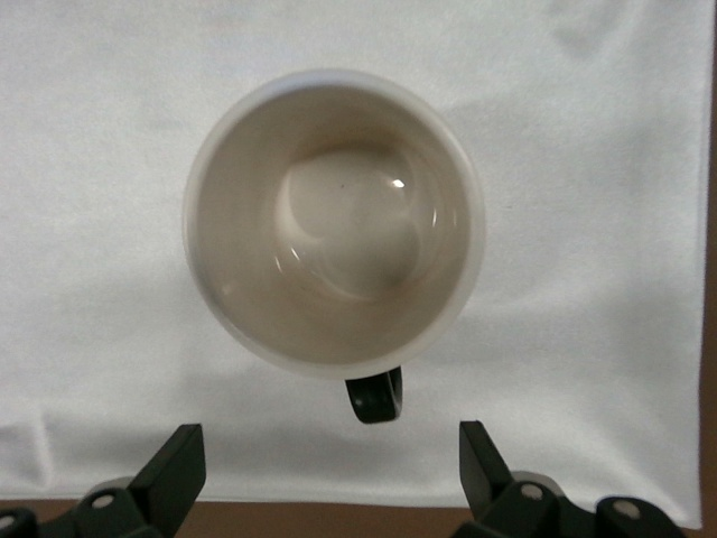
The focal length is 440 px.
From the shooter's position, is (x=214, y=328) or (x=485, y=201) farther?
(x=214, y=328)

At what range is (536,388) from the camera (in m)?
0.212

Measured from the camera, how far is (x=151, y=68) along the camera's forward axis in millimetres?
216

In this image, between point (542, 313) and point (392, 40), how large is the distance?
147 mm

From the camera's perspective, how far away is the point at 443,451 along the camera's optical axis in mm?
221

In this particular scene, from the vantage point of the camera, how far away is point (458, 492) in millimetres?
222

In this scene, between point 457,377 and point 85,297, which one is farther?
point 85,297

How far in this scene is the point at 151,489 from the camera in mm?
113

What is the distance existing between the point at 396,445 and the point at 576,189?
6.05 inches

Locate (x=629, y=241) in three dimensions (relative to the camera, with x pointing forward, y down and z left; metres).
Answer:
(0.199, -0.014, -0.124)

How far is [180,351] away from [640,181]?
244 millimetres

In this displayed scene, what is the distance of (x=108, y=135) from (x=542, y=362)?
0.249m

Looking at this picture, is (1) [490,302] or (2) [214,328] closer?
(1) [490,302]

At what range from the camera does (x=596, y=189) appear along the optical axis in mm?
198

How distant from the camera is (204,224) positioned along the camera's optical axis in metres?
0.150

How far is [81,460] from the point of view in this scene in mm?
248

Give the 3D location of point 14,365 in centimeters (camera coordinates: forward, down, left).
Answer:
(24.9, 5.5, 20.1)
